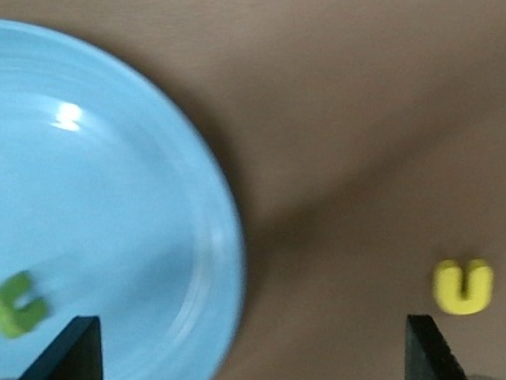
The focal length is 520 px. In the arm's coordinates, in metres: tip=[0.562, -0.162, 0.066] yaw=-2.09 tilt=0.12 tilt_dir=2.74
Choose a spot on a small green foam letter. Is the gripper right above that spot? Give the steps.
Small green foam letter: at (16, 304)
Spot straight below the gripper: (262, 234)
Offset right in the image ≈ -0.108 m
Offset up in the image ≈ -0.024 m
Image right, in the arm's axes = (cos(yaw), sin(yaw)) = (cos(-2.09), sin(-2.09)) = (-0.496, -0.868)
Image up, in the arm's axes = (-sin(yaw), cos(yaw)) = (0.868, -0.496)
Move = offset right · image right + offset up · image up = -0.108 · (-0.496, -0.868) + (-0.024) · (0.868, -0.496) = (0.033, 0.106) m
New position = tip + move = (0.562, -0.162) + (0.033, 0.106) = (0.595, -0.056) m
Length of the move = √(0.033² + 0.106²) = 0.111 m
Lined up (within 0.02 m)? 0.111 ≥ 0.02, so no
